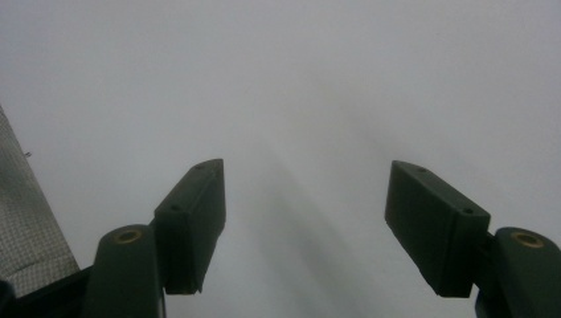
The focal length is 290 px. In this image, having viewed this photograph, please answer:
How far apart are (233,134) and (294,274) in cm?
8.8

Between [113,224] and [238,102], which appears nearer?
[113,224]

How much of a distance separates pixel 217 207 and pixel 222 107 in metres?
0.104

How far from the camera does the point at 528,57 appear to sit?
0.217 metres

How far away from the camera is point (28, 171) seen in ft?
0.530

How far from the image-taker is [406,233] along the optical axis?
0.089 meters

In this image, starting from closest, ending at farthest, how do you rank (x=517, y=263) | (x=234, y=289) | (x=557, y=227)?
(x=517, y=263) → (x=234, y=289) → (x=557, y=227)

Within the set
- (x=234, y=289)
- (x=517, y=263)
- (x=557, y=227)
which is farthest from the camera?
(x=557, y=227)

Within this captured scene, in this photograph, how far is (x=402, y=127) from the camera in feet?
0.610

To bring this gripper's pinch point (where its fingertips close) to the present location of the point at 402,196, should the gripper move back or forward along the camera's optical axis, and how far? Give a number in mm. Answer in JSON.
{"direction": "back", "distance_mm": 20}

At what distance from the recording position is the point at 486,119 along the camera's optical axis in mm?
192

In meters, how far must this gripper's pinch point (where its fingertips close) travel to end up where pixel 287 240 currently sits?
0.056

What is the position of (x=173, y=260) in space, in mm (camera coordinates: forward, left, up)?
(69, 26, -24)

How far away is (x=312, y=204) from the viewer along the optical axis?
16.3 cm

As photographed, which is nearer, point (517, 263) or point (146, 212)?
point (517, 263)

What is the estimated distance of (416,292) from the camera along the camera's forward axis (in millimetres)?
147

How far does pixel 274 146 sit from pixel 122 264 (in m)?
0.125

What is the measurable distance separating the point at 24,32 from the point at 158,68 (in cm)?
9.9

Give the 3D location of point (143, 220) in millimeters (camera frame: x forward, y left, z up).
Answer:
(153, 73, -33)

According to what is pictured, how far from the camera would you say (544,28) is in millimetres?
230

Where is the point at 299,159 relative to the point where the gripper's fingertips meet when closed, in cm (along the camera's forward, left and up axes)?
(6.1, -0.3, 0.6)

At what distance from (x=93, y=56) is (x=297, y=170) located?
0.159 metres

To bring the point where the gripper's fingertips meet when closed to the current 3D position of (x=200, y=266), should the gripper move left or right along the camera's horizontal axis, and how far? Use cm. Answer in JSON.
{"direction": "left", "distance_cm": 2.9}

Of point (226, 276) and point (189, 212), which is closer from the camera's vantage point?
point (189, 212)

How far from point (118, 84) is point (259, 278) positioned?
0.151 meters

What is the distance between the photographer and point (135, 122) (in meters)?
0.177

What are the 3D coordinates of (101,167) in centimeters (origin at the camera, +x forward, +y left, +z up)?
(16.4, 10.3, -0.5)
